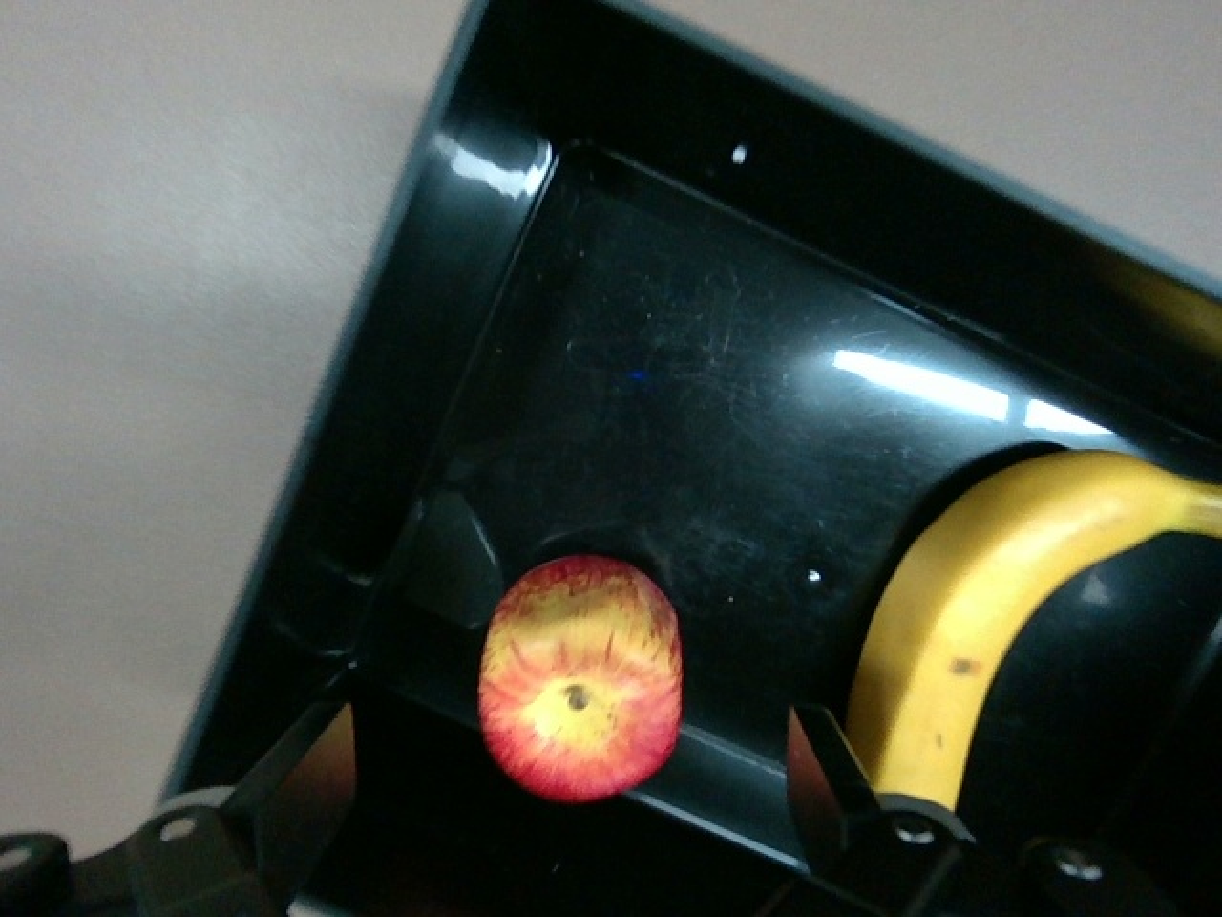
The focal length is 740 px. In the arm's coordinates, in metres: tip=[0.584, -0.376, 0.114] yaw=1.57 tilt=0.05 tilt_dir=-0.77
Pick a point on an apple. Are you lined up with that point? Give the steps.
Apple: at (581, 677)
Going straight down, the gripper lands at: (589, 651)
Gap right in the image: about -0.002 m
Gap up in the image: about -0.007 m
Image right, in the arm's axes = (cos(yaw), sin(yaw)) = (cos(1.57), sin(1.57)) = (0.001, 1.000)
Image up, in the arm's axes = (-sin(yaw), cos(yaw)) = (-1.000, 0.001)
Move = gap right * image right + gap up * image up = -0.002 * (0.001, 1.000) + (-0.007) * (-1.000, 0.001) = (0.007, -0.002) m
Goal = tip + move = (0.584, -0.376) + (0.007, -0.002) = (0.591, -0.378) m
Length of the move = sqrt(0.007^2 + (-0.002)^2) = 0.007 m
Lined up (within 0.02 m)? 0.007 < 0.02, so yes
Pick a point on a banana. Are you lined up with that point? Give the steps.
Banana: at (953, 633)
Going straight down, the gripper lands at: (589, 651)
Gap right in the image: about 0.117 m
Gap up in the image: about -0.003 m
Image right, in the arm's axes = (cos(yaw), sin(yaw)) = (cos(1.57), sin(1.57)) = (0.001, 1.000)
Image up, in the arm's axes = (-sin(yaw), cos(yaw)) = (-1.000, 0.001)
Move = gap right * image right + gap up * image up = 0.117 * (0.001, 1.000) + (-0.003) * (-1.000, 0.001) = (0.003, 0.117) m
Goal = tip + move = (0.584, -0.376) + (0.003, 0.117) = (0.587, -0.259) m
Length of the move = sqrt(0.003^2 + 0.117^2) = 0.117 m
Lined up (within 0.02 m)? 0.117 >= 0.02, so no
